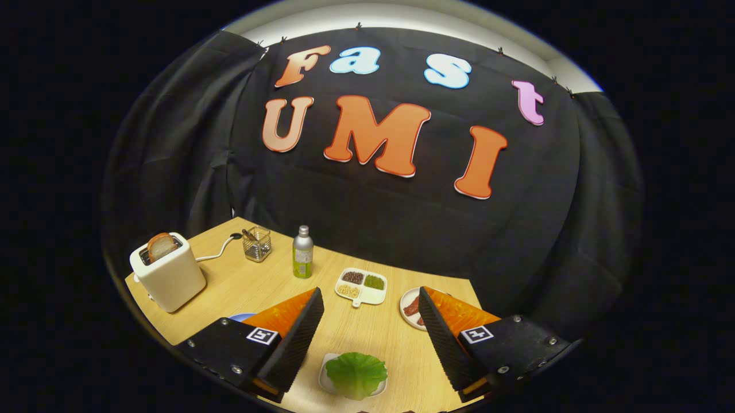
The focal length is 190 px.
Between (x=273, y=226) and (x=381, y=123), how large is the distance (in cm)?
85.6

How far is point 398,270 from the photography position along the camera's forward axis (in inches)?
27.50

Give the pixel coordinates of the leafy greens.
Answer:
(356, 374)

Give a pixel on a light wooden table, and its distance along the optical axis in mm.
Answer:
(258,287), 444 mm

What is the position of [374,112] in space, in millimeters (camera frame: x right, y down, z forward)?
(8, -454, 634)

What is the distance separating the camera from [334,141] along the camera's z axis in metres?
0.71

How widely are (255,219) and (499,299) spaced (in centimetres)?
154.7

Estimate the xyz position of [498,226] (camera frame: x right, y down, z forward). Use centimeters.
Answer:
(51.7, 6.2, 64.9)

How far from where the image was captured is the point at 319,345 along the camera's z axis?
31.5 cm

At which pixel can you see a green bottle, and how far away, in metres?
[302,252], 0.524 metres

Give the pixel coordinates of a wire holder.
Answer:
(256, 243)

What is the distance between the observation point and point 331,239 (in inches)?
34.11

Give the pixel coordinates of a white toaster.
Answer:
(168, 274)

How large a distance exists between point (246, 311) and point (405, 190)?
69.5 centimetres

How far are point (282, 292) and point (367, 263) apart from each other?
14.17 inches

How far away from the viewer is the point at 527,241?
2.056ft

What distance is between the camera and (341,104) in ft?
2.12

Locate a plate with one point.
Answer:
(406, 304)

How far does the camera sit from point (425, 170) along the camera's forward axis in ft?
2.16

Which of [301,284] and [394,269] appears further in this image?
[394,269]

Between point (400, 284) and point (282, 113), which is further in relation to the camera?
point (282, 113)

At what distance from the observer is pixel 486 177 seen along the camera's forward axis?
61.0cm

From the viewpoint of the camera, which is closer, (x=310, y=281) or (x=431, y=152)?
(x=310, y=281)
